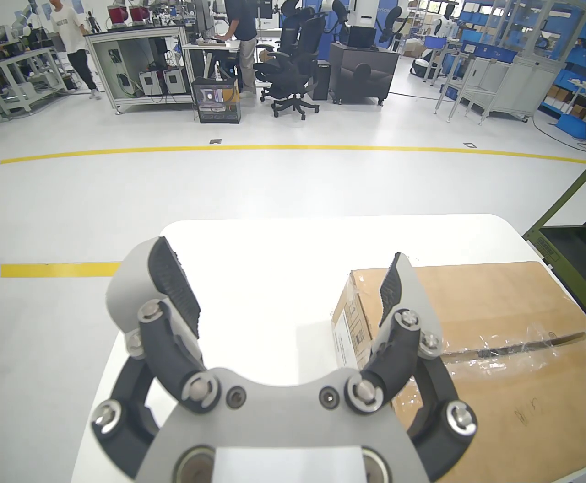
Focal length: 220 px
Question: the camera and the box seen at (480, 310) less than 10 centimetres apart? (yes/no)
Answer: No.

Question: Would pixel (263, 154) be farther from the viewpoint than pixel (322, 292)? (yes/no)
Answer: Yes.

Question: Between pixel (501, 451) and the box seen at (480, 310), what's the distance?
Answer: 16 centimetres.

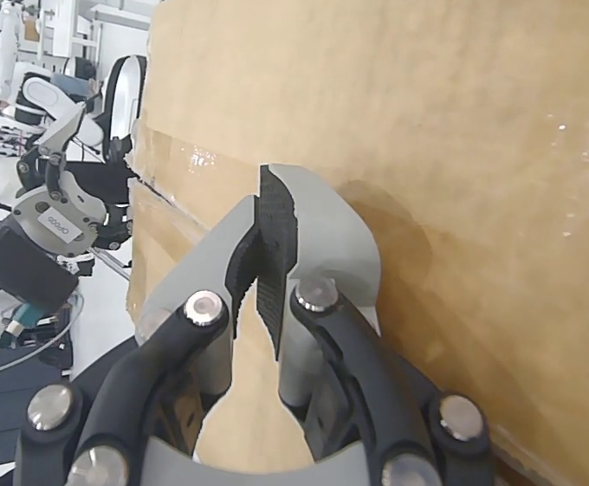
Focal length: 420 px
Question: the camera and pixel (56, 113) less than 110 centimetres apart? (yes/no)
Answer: No.

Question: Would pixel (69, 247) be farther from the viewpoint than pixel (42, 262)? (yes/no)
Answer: Yes.

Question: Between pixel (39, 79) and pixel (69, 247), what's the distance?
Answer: 206 centimetres.

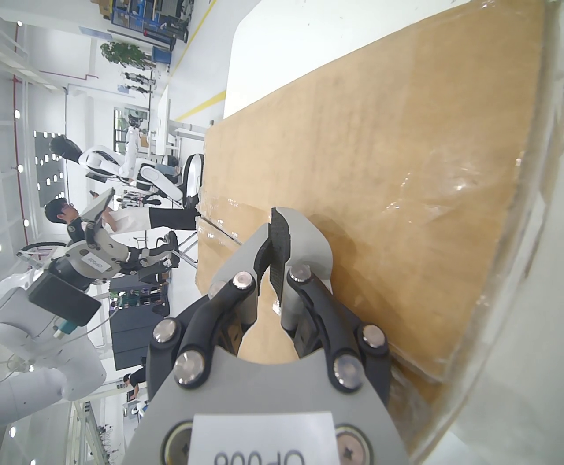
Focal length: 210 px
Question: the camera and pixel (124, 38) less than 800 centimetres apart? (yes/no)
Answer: Yes.

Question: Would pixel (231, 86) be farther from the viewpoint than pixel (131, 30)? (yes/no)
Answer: No.

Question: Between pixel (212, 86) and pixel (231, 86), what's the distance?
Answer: 245 centimetres.

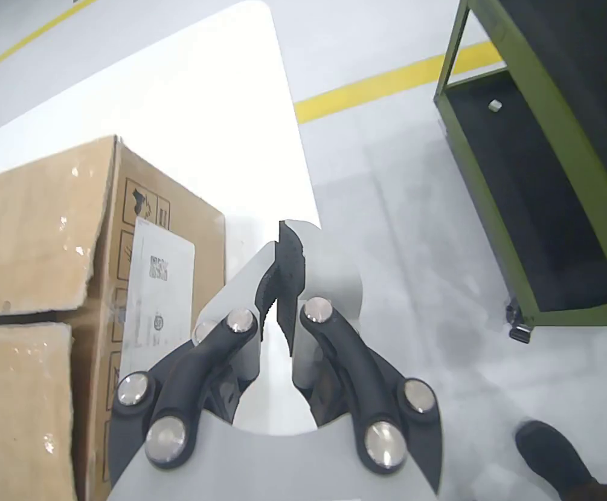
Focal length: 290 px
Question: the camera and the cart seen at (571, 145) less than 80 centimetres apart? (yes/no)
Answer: Yes.

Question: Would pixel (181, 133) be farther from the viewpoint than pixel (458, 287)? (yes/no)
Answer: No.

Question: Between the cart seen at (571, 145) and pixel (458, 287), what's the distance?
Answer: 45 centimetres.

